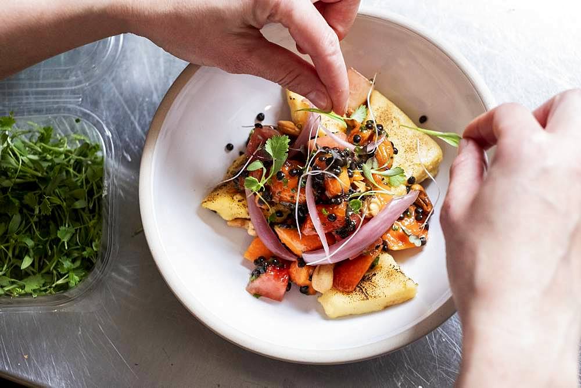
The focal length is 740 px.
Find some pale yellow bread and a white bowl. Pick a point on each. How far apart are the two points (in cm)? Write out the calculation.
Pale yellow bread: at (372, 291), depth ≈ 49.0 cm
White bowl: at (223, 247), depth ≈ 52.9 cm
Gap in the image plane ≈ 10.5 cm
Depth gap = 52.9 - 49.0 = 3.9 cm
Distance = √(gap in the image plane² + depth gap²) = √(10.5² + 3.9²) = 11.2 cm
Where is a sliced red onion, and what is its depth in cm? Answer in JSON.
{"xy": [363, 233], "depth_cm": 48.9}
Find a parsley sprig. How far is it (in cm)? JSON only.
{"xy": [278, 162], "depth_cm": 48.8}
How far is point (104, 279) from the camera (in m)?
0.562
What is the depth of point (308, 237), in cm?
50.2
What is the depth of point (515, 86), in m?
0.567
